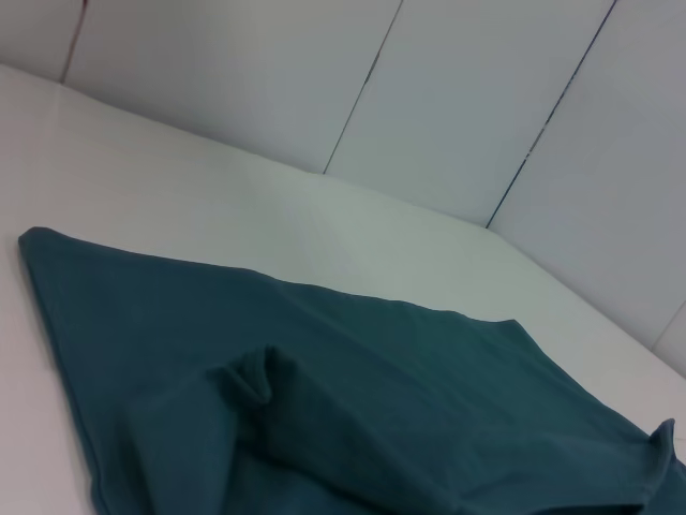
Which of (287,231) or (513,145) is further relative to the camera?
(513,145)

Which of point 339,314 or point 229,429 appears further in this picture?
point 339,314

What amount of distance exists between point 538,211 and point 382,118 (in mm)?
344

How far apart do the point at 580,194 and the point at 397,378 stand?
723mm

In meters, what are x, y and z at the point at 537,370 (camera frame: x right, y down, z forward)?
(0.200, 0.108, 0.653)

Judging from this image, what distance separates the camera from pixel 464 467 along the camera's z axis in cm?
43.1

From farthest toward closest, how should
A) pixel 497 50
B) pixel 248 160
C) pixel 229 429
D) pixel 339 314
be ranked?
pixel 497 50
pixel 248 160
pixel 339 314
pixel 229 429

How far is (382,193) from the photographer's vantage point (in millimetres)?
1083

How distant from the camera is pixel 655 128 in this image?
1011 millimetres

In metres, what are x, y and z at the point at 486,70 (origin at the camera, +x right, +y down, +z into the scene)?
(0.241, -0.308, 1.055)

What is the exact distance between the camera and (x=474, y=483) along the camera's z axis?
1.374 ft

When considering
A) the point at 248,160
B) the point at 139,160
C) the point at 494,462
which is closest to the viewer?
the point at 494,462

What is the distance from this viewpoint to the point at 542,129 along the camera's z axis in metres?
1.17

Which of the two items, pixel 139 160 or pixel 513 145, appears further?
pixel 513 145

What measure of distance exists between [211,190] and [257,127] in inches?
10.08

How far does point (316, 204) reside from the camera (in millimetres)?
848

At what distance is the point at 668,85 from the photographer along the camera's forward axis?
1004 millimetres

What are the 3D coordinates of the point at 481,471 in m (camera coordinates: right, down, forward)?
(0.097, 0.139, 0.436)

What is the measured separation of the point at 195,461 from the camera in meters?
0.32

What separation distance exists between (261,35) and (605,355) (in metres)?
0.61

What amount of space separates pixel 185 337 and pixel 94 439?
0.387ft

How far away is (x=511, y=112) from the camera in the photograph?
1.12 m

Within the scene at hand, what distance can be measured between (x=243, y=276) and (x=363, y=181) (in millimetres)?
549
